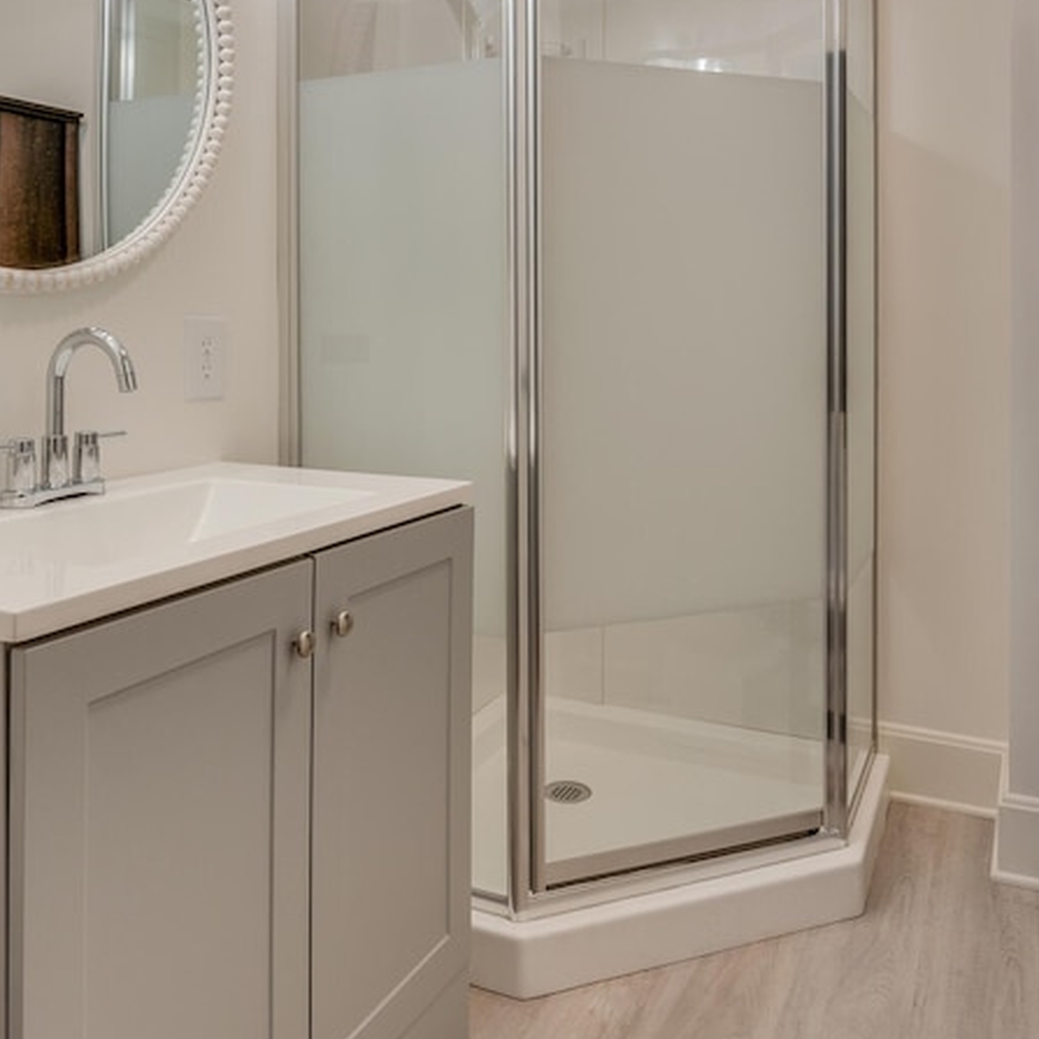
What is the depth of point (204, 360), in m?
1.946
